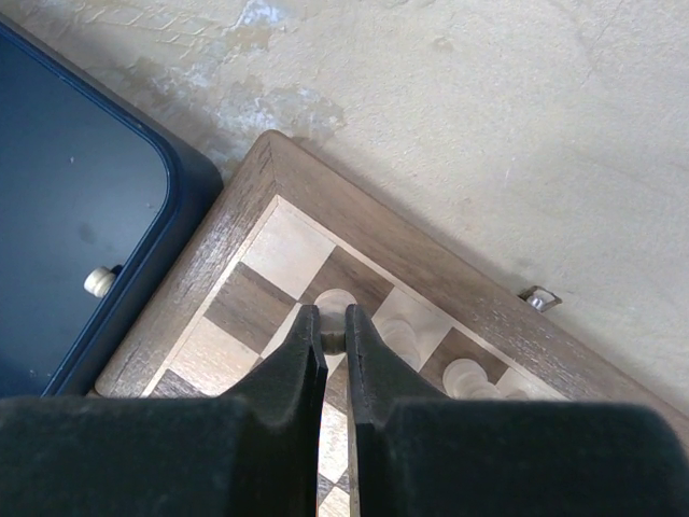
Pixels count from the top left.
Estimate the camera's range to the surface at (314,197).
Looks like 20.1 centimetres.

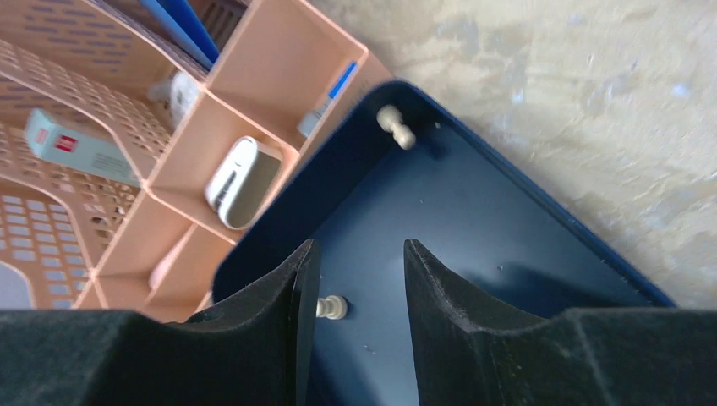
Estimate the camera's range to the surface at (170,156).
Looks like 25.3 centimetres.

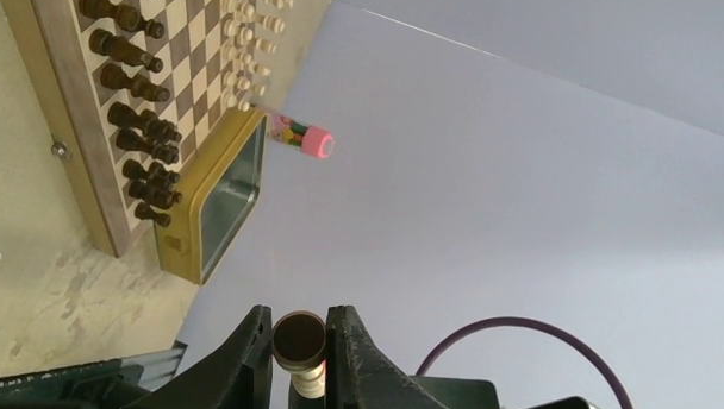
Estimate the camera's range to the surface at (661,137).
Looks like 100.2 centimetres.

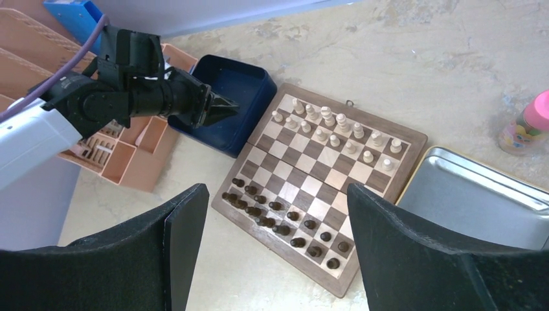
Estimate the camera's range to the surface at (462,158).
Looks like 40.6 centimetres.

